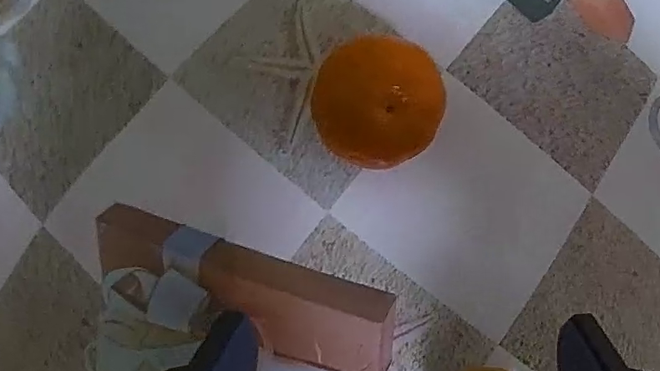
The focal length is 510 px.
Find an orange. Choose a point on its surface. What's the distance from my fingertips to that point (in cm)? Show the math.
Where the fingertips would meet: at (403, 313), depth ≈ 13.1 cm
Orange: at (378, 95), depth ≈ 13.0 cm
Forward = object depth − fingertip depth = 13.0 − 13.1 = -0.1 cm
Right of the fingertips ≈ -0.6 cm
Down from the fingertips ≈ -5.6 cm
Total distance = √(forward² + right² + down²) = √((-0.1)² + (-0.6)² + (-5.6)²) = 5.6 cm
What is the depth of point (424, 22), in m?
0.170
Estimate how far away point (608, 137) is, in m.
0.175
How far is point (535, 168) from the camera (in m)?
0.167
